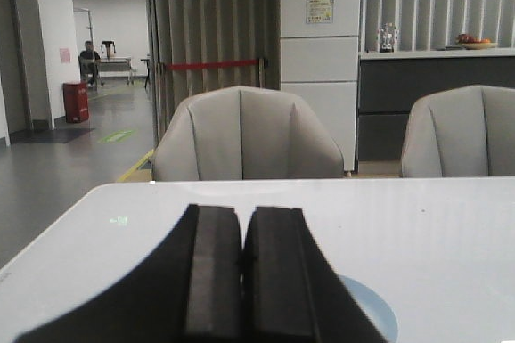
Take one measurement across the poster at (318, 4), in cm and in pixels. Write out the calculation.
Physical span ≈ 17.8 cm
Edge pixels: (306, 4), (332, 4)
Span in the image = 332 − 306 = 26 px
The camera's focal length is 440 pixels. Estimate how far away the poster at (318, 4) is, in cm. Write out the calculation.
Distance = focal length × physical span / span in the image = 440 × 17.8 / 26 = 301.2 cm
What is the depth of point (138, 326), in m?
0.068
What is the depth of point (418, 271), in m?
0.544
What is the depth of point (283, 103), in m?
1.181
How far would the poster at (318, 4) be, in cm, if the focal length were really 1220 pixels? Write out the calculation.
Distance = focal length × physical span / span in the image = 1220 × 17.8 / 26 = 835.2 cm
